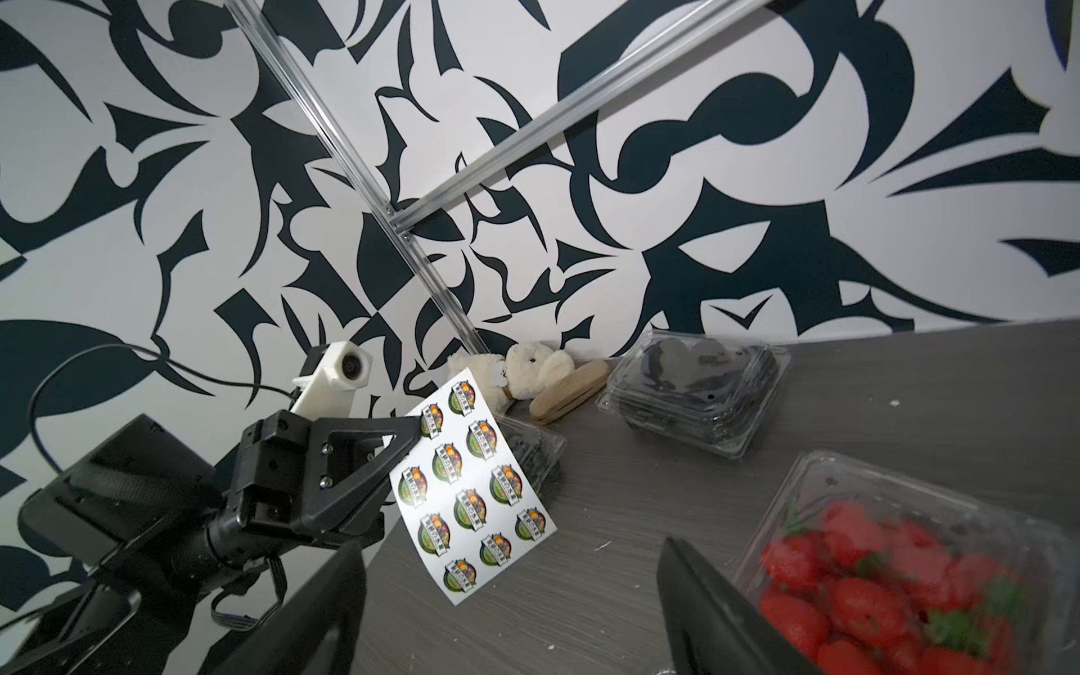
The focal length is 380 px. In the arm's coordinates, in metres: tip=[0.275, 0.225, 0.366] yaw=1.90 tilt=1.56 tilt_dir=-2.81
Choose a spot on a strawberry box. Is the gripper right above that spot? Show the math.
Strawberry box: at (912, 584)
Going straight down, the gripper lands: below the picture
Offset right in the picture ≈ 0.142 m
Offset up in the picture ≈ 0.104 m
Picture right, in the arm's axes = (cos(yaw), sin(yaw)) = (cos(1.90), sin(1.90)) = (-0.323, 0.946)
Picture up, in the arm's axes = (-sin(yaw), cos(yaw)) = (-0.946, -0.323)
Move = offset right · picture right + offset up · picture up = 0.142 · (-0.323, 0.946) + 0.104 · (-0.946, -0.323) = (-0.144, 0.101) m
Target = tip + move = (0.275, 0.225) + (-0.144, 0.101) = (0.131, 0.326) m
Distance to move = √((-0.144)² + 0.101²) = 0.176 m
Lined up (within 0.02 m)? 0.176 ≥ 0.02, so no
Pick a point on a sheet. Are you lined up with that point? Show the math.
Sheet: at (473, 485)
Going straight down, the gripper lands: below the picture
Offset right in the picture ≈ -0.066 m
Offset up in the picture ≈ 0.098 m
Picture right, in the arm's axes = (cos(yaw), sin(yaw)) = (cos(1.90), sin(1.90)) = (-0.323, 0.946)
Picture up, in the arm's axes = (-sin(yaw), cos(yaw)) = (-0.946, -0.323)
Move = offset right · picture right + offset up · picture up = -0.066 · (-0.323, 0.946) + 0.098 · (-0.946, -0.323) = (-0.071, -0.094) m
Target = tip + move = (0.275, 0.225) + (-0.071, -0.094) = (0.204, 0.131) m
Distance to move = √((-0.071)² + (-0.094)²) = 0.118 m
Lined up (within 0.02 m)? 0.118 ≥ 0.02, so no
